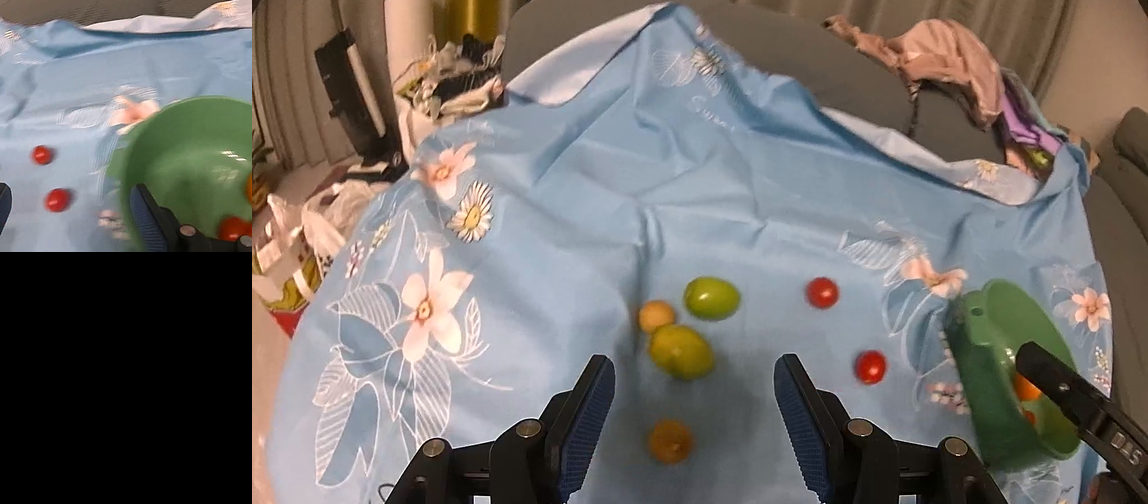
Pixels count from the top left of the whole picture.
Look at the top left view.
For this image, determine the depth of the green bowl at (185, 148). Answer: about 0.254 m
Calculate the distance from the spot at pixel (105, 19) to the green bowl at (185, 148). Answer: about 0.399 m
Which of these is closer to the viewer: the spot at pixel (74, 139) or the spot at pixel (159, 202)? Answer: the spot at pixel (159, 202)
